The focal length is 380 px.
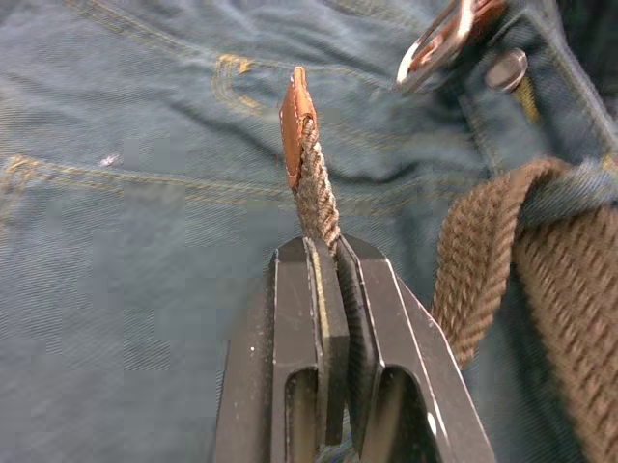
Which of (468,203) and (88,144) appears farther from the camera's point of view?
(88,144)

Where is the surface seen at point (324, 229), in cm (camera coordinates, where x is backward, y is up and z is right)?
(-8.7, 0.0, 0.4)

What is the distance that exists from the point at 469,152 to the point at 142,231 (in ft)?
0.459

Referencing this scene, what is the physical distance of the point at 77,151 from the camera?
0.166m

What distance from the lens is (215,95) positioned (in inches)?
7.24

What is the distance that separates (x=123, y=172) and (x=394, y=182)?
116 millimetres

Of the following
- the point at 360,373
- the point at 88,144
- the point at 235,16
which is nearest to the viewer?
the point at 360,373

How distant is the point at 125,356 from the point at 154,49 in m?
0.150

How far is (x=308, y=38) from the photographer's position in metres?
0.209

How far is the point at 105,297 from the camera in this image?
140mm

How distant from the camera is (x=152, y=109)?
179 millimetres

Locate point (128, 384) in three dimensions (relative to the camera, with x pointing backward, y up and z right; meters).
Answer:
(-0.131, -0.054, -0.061)

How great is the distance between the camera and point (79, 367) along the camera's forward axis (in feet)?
0.431

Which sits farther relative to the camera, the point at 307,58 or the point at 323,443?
the point at 307,58

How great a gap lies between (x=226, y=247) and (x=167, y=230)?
2.5 centimetres

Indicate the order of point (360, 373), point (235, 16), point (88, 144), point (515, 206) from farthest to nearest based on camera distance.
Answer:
point (235, 16) → point (88, 144) → point (515, 206) → point (360, 373)

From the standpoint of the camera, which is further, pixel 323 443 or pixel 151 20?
pixel 151 20

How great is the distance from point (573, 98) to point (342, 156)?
3.42 inches

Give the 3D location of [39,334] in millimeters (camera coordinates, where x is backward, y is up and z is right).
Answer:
(-134, -37, -95)

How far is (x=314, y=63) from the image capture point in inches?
7.89

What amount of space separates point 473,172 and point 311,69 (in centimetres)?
9.9

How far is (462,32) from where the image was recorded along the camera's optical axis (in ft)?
0.442

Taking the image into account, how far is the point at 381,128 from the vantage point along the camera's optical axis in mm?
180
